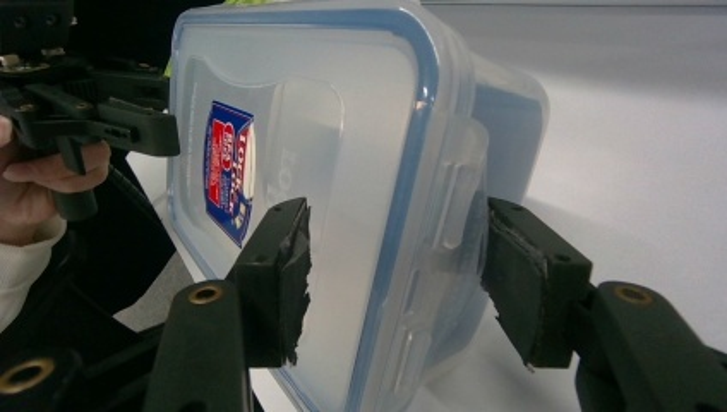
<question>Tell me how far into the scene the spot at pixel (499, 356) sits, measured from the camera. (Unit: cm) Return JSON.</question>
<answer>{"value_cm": 15}</answer>
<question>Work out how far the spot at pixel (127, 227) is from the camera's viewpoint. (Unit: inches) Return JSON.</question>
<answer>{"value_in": 46}</answer>
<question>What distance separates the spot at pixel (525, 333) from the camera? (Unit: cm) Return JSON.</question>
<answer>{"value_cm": 7}</answer>
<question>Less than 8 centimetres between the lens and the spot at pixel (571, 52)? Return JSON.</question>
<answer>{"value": false}</answer>
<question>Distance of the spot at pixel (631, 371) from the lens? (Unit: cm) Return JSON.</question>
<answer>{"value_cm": 5}</answer>
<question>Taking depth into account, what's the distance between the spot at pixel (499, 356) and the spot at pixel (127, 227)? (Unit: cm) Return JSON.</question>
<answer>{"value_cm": 131}</answer>
